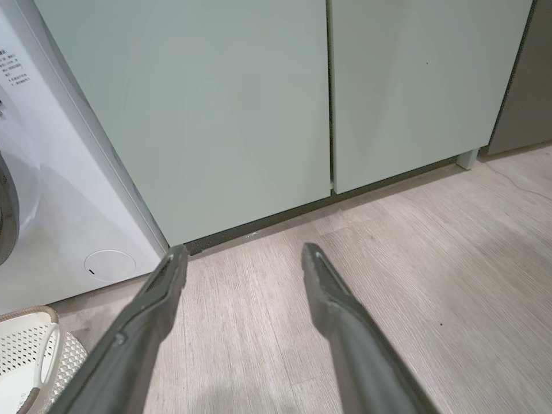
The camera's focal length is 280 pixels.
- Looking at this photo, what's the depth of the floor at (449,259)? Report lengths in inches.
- Depth: 25.3 inches.
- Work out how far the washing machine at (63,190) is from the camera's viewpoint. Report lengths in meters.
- Approximately 0.484 meters.
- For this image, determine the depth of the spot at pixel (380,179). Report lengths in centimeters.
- That's 75.1 centimeters.
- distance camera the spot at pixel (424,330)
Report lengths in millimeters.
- Close to 532 millimeters.
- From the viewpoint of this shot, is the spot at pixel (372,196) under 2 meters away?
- yes
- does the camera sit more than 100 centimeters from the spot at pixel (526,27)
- no
